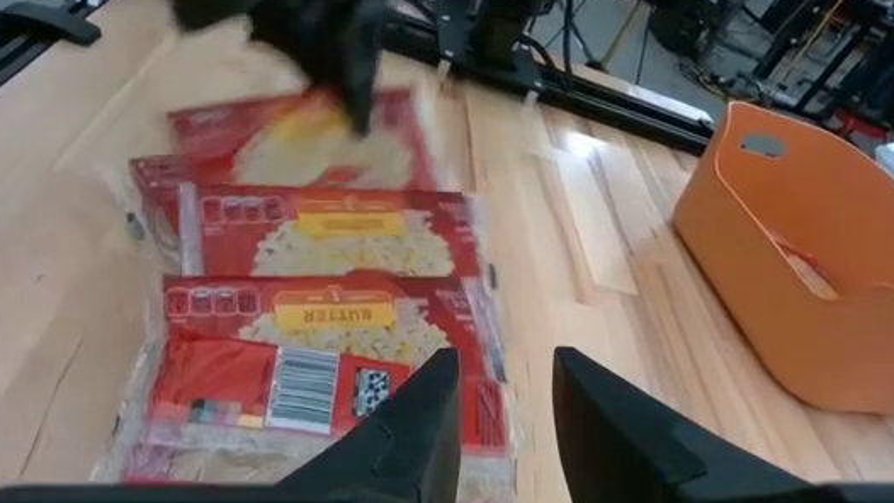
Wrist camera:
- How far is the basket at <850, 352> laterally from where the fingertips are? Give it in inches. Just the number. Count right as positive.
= 10.2
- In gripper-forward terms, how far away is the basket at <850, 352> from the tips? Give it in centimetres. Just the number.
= 24.1
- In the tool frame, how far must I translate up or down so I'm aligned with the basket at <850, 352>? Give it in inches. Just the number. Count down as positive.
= 5.1
